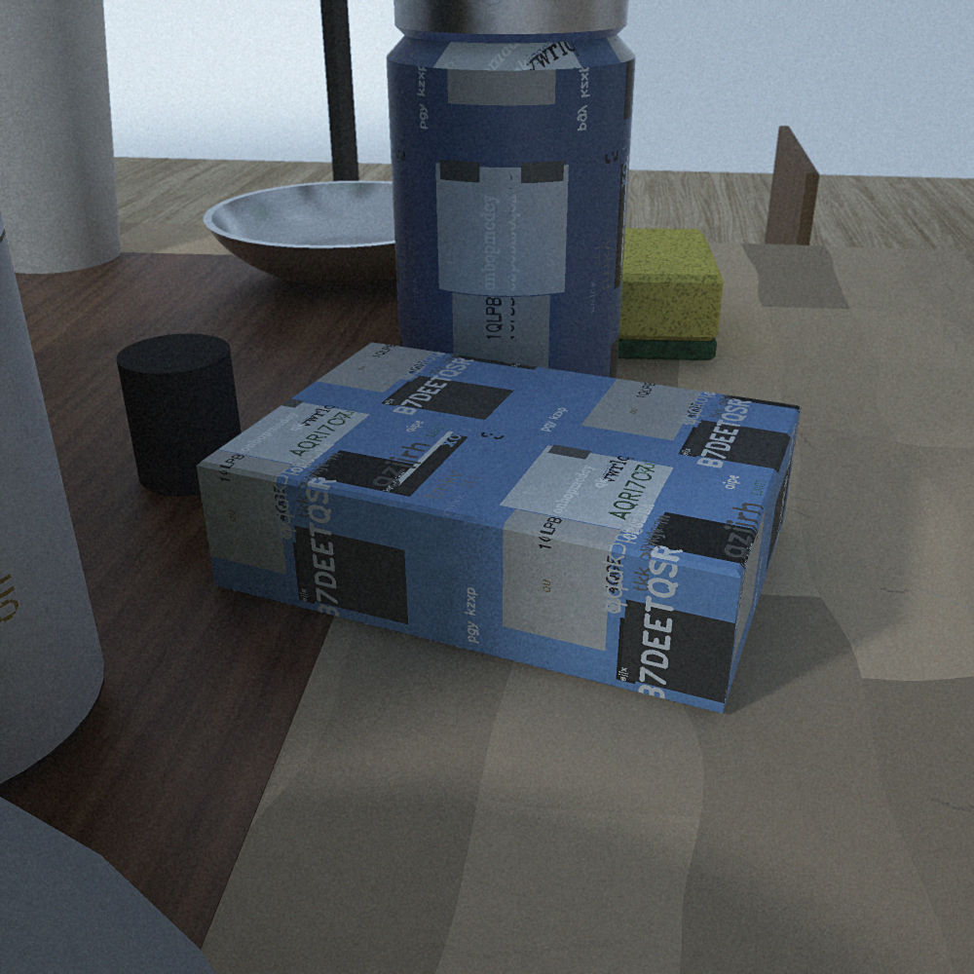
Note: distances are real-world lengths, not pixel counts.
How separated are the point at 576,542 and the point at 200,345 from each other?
11.9 cm

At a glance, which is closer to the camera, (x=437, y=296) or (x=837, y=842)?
(x=837, y=842)

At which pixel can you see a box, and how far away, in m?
(513,513), 0.178 m

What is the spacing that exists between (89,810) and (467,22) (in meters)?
0.172

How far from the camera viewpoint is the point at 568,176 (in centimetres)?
23.6

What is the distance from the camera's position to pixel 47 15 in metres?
0.358

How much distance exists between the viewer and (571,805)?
158 millimetres

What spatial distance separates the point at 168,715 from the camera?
6.94 inches

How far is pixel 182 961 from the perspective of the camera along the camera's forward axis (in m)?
0.078

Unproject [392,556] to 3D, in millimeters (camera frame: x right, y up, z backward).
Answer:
(-17, -13, -188)

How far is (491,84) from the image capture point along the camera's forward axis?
0.734 feet

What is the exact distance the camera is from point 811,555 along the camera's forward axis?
221mm

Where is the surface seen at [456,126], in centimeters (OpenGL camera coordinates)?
(-0.7, 8.1, -23.0)

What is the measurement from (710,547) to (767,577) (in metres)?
0.051

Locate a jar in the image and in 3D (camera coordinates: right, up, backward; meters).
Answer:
(511, 178), at (0.006, 0.070, -0.233)

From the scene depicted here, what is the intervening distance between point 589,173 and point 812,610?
11.1cm

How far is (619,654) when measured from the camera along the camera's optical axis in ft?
0.583

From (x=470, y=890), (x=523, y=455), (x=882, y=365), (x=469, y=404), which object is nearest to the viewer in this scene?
(x=470, y=890)

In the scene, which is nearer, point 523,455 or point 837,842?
point 837,842
